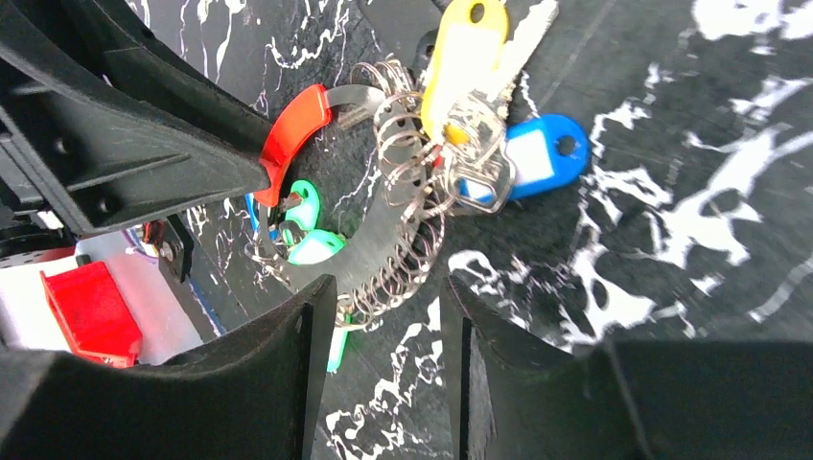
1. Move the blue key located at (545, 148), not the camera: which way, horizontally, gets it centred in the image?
left
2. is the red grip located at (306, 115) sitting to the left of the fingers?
Yes.
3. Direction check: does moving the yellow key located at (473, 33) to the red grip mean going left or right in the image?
left
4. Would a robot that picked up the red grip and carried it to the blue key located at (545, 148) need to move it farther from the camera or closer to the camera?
closer
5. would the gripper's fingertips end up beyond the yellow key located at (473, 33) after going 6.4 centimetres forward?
Yes.
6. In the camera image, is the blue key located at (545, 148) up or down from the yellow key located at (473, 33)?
down
